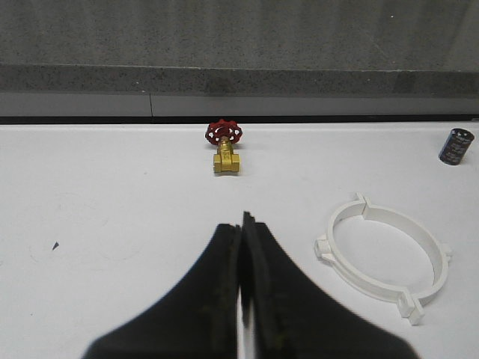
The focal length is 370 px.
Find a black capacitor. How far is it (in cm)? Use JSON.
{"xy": [459, 138], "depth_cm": 51.0}
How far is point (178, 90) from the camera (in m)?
0.535
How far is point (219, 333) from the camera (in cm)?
6.2
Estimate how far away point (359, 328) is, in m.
0.065
